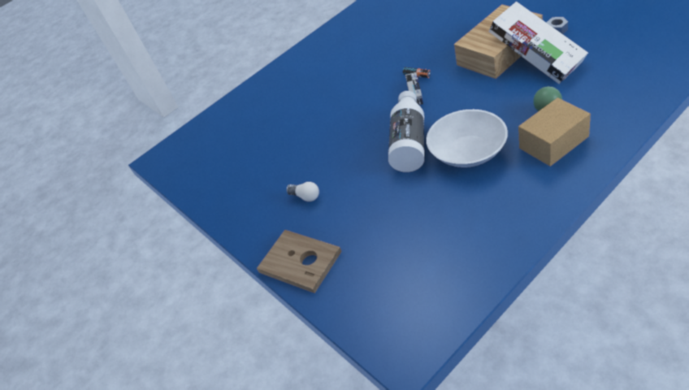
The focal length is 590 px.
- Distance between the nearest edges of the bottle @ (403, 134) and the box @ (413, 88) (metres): 0.01 metres
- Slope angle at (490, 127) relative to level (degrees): 51 deg
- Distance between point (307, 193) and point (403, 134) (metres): 0.17 metres
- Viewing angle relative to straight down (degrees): 45 deg
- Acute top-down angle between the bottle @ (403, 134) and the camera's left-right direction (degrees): 85 deg
